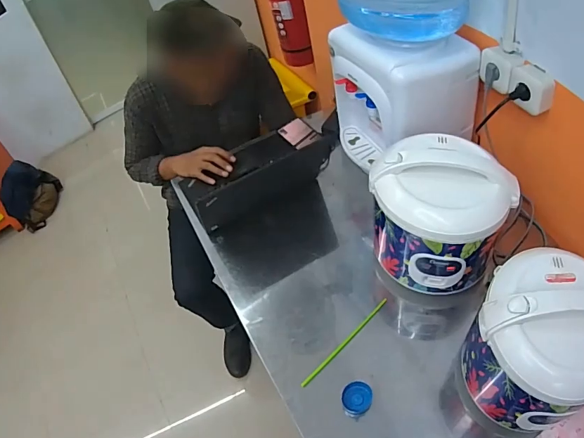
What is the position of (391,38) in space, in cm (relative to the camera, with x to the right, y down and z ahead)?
(20.1, -37.0, 80.2)

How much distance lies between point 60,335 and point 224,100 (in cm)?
134.0

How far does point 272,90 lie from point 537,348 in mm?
1046

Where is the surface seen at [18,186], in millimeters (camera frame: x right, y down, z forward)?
(-1567, -255, 2140)

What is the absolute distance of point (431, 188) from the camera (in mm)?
708

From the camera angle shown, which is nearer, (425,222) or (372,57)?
(425,222)

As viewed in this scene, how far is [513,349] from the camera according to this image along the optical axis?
51.9cm

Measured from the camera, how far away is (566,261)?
57.6cm

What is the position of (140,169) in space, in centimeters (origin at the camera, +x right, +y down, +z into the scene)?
(-45.0, -16.1, 124.3)

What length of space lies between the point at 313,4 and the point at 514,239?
92.0cm

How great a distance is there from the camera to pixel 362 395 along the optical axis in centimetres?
70.2

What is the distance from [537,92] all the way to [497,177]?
0.209 meters

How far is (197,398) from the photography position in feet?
5.276

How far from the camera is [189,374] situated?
63.44 inches

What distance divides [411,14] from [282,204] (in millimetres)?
491

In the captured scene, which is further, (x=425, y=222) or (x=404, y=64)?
(x=404, y=64)

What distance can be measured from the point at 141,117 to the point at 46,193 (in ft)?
4.928

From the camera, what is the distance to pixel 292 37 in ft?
4.840

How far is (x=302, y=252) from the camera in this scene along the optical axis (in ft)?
3.115

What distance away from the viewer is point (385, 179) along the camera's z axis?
0.735 metres
